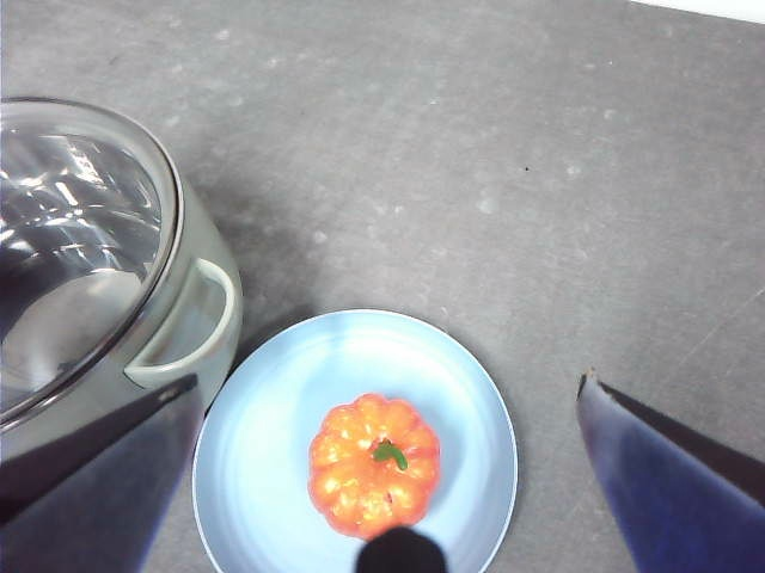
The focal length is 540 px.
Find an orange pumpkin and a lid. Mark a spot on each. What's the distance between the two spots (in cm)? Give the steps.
Orange pumpkin: at (375, 453), depth ≈ 30.0 cm
Lid: at (89, 202), depth ≈ 39.4 cm
Gap in the image plane ≈ 26.2 cm
Depth gap = 39.4 − 30.0 = 9.4 cm
Straight-line distance = √(gap in the image plane² + depth gap²) = √(26.2² + 9.4²) = 27.8 cm
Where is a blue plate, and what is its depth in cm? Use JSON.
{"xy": [258, 519], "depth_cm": 33.6}
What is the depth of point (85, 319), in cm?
40.7
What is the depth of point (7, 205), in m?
0.378
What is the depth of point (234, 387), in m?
0.364
